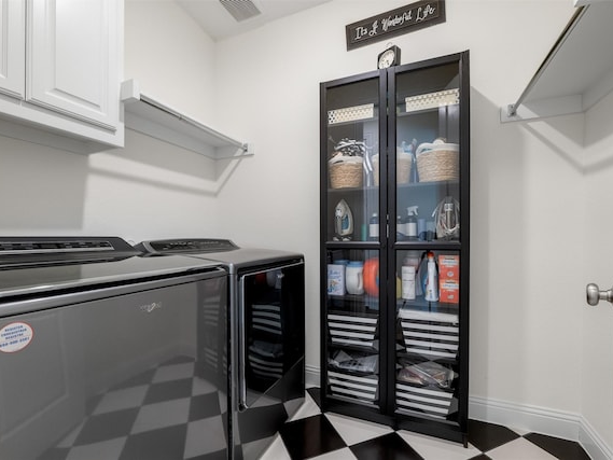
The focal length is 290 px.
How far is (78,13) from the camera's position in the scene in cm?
114

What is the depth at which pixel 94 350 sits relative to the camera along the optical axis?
78 centimetres

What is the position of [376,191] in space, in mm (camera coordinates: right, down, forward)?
(426, -236, 1755)

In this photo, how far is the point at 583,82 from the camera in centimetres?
132

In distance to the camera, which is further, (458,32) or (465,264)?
(458,32)

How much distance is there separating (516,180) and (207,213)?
2066 millimetres

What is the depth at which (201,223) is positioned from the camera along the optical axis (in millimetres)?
2236

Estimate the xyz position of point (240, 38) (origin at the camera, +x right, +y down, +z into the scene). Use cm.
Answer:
(-53, -154, 232)

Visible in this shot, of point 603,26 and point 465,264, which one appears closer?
point 603,26

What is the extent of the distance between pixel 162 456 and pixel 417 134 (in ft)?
6.08

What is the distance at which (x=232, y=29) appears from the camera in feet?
7.47

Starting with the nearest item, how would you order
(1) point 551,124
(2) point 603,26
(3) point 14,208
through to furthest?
(2) point 603,26
(3) point 14,208
(1) point 551,124

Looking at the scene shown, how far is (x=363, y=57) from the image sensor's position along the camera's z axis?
1.92 metres

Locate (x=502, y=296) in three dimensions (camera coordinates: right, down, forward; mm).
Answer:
(1078, 367, 1586)

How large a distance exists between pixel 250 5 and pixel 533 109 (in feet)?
6.26

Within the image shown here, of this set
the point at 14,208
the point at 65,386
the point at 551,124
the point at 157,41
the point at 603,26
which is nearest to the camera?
the point at 65,386

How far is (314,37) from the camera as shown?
2.06 metres

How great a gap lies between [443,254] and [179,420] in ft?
4.67

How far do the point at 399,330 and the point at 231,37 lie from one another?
2525 mm

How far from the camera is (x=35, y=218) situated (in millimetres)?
1285

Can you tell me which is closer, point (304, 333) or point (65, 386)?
point (65, 386)

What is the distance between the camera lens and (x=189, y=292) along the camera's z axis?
1.07 meters

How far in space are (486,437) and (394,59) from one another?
2.07 m
